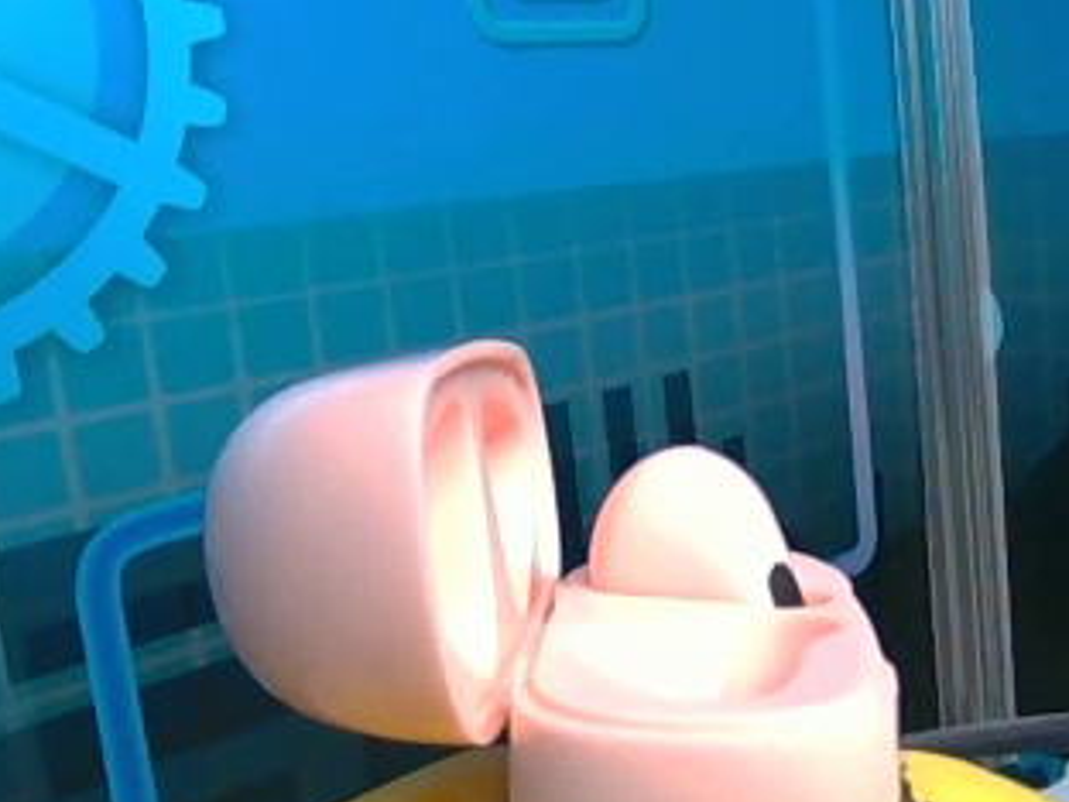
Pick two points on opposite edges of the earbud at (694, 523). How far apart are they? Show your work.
Actual span ≈ 1.1 cm
Edges: (601, 516), (778, 530)
Span in the image = √((778 − 601)² + (530 − 516)²) = 178 px
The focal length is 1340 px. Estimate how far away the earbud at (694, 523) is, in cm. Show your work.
Distance from the camera = focal length × actual span / span in the image = 1340 × 1.1 / 178 = 8.3 cm
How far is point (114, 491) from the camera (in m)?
0.536
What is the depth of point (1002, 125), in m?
0.844
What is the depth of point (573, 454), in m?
0.695
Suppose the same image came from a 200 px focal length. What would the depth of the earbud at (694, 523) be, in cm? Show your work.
Distance from the camera = focal length × actual span / span in the image = 200 × 1.1 / 178 = 1.2 cm
